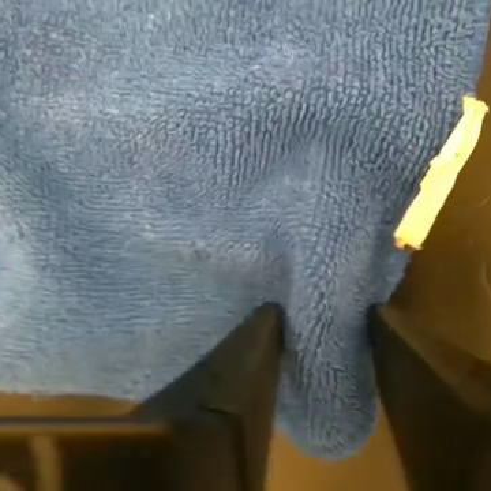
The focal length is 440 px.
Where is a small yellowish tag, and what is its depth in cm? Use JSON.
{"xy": [448, 164], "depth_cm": 9.0}
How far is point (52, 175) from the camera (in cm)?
10.2
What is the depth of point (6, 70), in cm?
9.6
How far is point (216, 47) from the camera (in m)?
0.093
